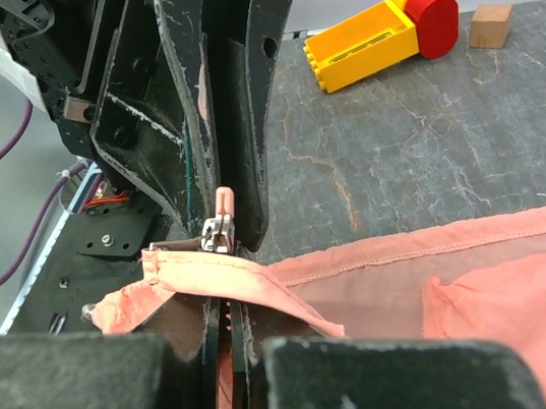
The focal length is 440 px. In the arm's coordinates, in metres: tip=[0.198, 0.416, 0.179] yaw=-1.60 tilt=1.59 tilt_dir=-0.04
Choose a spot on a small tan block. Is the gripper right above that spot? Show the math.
Small tan block: at (492, 16)
Going straight down, the gripper lands at: (226, 255)
Offset right in the image: about 0.221 m
Offset up in the image: about 0.317 m
Image right, in the arm's axes = (cos(yaw), sin(yaw)) = (cos(-1.60), sin(-1.60)) = (-0.029, -1.000)
Image up, in the arm's axes = (-sin(yaw), cos(yaw)) = (1.000, -0.029)
Move = offset right * image right + offset up * image up = 0.221 * (-0.029, -1.000) + 0.317 * (1.000, -0.029) = (0.311, -0.230) m
Target = tip + move = (0.198, 0.416) + (0.311, -0.230) = (0.509, 0.186) m
Length of the move = sqrt(0.311^2 + (-0.230)^2) = 0.387 m
Lined up (within 0.02 m)? 0.387 >= 0.02, so no
